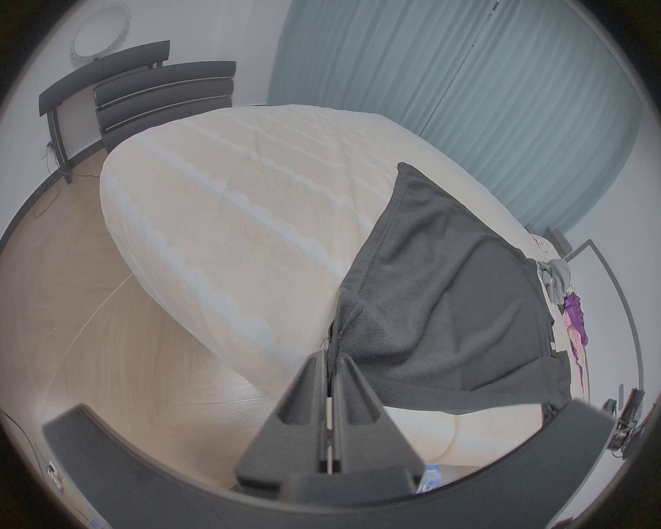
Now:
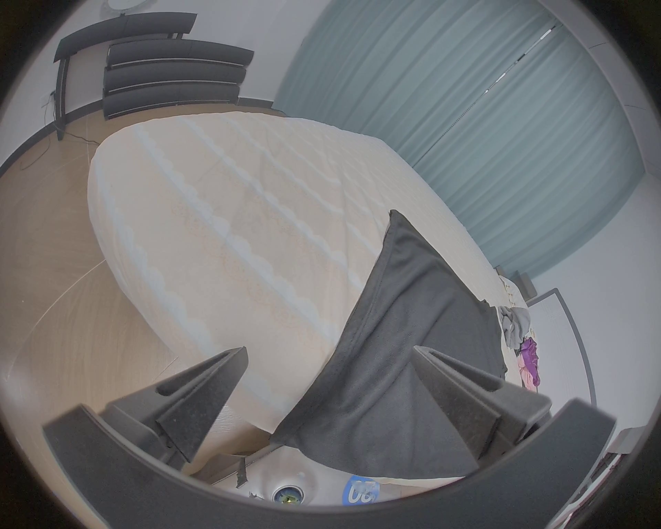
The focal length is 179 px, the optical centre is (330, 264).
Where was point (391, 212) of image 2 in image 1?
[399, 164]
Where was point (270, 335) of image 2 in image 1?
[272, 274]
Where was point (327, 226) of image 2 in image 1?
[329, 178]
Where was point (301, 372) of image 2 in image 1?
[310, 314]
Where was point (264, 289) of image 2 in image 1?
[264, 231]
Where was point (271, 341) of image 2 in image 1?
[273, 281]
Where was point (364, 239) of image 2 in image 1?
[372, 188]
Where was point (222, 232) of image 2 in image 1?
[220, 190]
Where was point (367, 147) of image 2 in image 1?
[365, 120]
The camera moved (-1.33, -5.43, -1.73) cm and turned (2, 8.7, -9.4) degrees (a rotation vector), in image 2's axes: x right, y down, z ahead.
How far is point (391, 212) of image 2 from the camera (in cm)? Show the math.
Same point in image 1: (399, 164)
Lens distortion: too large to triangulate
Depth by eye ≈ 36.6 cm
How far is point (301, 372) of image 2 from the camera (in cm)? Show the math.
Same point in image 1: (310, 314)
Lens distortion: too large to triangulate
Depth by eye ≈ 13.2 cm
